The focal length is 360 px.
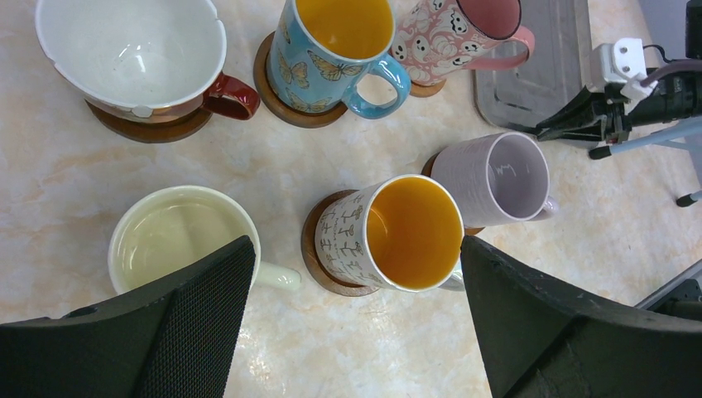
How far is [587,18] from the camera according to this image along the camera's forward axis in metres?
0.623

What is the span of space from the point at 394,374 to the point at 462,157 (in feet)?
0.784

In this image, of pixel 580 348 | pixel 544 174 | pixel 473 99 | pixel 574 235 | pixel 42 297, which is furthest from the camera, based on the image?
pixel 574 235

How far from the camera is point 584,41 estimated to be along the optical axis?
1.995 feet

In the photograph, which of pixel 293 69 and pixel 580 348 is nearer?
pixel 580 348

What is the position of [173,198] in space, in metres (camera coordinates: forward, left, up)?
(0.249, 0.129, 0.000)

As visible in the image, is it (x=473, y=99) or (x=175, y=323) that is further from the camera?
(x=473, y=99)

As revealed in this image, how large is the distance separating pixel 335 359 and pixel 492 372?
0.265 metres

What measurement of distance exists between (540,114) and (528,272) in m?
0.508

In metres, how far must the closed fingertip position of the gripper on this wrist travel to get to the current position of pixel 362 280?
0.152

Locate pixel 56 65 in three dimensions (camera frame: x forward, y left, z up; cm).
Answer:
(21.9, 18.6, 8.2)

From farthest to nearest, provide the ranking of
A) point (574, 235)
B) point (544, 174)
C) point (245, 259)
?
1. point (574, 235)
2. point (544, 174)
3. point (245, 259)

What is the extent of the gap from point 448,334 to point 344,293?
0.142 meters

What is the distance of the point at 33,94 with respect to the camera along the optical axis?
11.19 inches

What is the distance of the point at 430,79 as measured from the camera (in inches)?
16.28

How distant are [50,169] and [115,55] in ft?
0.342

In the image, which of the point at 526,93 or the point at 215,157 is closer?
the point at 215,157

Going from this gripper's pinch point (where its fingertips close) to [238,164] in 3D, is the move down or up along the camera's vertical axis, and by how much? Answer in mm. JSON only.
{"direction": "up", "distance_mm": 52}

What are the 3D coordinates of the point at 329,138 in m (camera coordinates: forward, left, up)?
(0.386, 0.029, 0.065)

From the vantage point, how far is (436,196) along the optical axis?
0.287 metres

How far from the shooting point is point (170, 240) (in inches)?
12.11

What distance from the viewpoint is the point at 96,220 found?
0.946ft

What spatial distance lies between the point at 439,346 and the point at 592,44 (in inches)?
22.95

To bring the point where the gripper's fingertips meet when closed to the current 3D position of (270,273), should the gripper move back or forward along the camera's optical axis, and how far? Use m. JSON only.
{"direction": "forward", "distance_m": 0.109}

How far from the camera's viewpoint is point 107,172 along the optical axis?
0.973ft

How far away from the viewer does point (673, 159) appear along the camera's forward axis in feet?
2.206

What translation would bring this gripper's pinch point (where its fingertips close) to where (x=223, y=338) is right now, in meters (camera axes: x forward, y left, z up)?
(-0.035, 0.043, -0.026)
